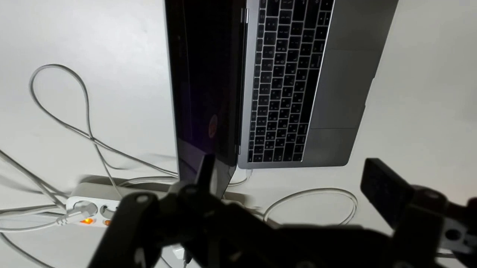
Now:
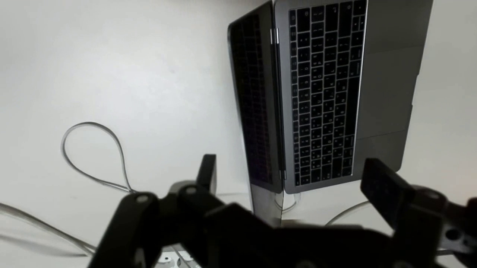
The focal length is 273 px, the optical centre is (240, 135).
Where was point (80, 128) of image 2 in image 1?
[50, 69]
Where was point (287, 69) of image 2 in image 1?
[253, 49]
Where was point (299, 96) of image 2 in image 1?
[260, 78]
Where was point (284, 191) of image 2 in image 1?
[237, 165]
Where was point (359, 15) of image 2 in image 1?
[326, 11]
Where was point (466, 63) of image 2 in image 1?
[418, 76]
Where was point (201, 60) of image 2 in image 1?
hidden
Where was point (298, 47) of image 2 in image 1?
[265, 31]
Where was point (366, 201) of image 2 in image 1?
[313, 188]
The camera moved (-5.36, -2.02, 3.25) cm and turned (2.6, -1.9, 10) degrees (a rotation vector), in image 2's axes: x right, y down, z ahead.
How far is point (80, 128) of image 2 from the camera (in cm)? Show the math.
Same point in image 1: (50, 69)
Lens distortion: small
Without the rotation = (50, 69) rotated by (-2.6, 1.9, -10) degrees = (57, 115)
Disparity in x = 57 − 80 = -23 px
Pixels from centre = 57 − 240 = -183 px
Depth = (focal length × move right − pixels from centre × move ahead) ÷ disparity = (273 × (-5.36) − (-183) × 3.25) ÷ (-23) = (-1463.28 − (-594.75)) ÷ (-23) = -868.53 ÷ (-23) = 37.8 cm
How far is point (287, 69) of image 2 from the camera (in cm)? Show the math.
Same point in image 1: (253, 49)
Lens distortion: small
Without the rotation = (253, 49) rotated by (-2.6, 1.9, -10) degrees = (248, 61)
Disparity in x = 248 − 287 = -39 px
Pixels from centre = 248 − 240 = 8 px
Depth = (focal length × move right − pixels from centre × move ahead) ÷ disparity = (273 × (-5.36) − 8 × 3.25) ÷ (-39) = (-1463.28 − 26) ÷ (-39) = -1489.28 ÷ (-39) = 38.2 cm
